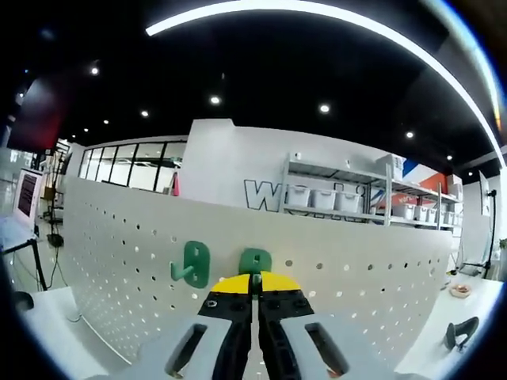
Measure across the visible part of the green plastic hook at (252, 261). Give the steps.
Physical size ≈ 2.6 cm
Edge pixels: (239, 261), (272, 261)
Size in pixels = 272 - 239 = 33 px
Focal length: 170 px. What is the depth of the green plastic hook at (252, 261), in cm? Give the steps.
Depth = focal length × physical size / size in pixels = 170 × 2.6 / 33 = 13.4 cm
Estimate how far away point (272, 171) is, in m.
2.572
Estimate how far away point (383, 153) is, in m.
2.474
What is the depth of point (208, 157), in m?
2.538
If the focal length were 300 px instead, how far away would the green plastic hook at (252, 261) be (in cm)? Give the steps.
Depth = focal length × physical size / size in pixels = 300 × 2.6 / 33 = 23.6 cm
